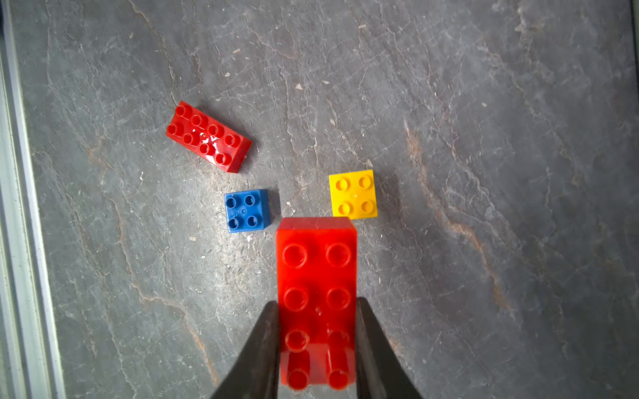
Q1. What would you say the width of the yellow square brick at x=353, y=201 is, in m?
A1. I'd estimate 0.032 meters.

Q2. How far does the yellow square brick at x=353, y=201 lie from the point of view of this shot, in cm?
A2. Somewhere near 16.4 centimeters.

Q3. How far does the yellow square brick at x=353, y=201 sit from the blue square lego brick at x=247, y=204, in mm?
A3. Roughly 86 millimeters in a straight line.

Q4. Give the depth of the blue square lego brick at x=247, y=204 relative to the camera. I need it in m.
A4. It's roughly 0.183 meters from the lens.

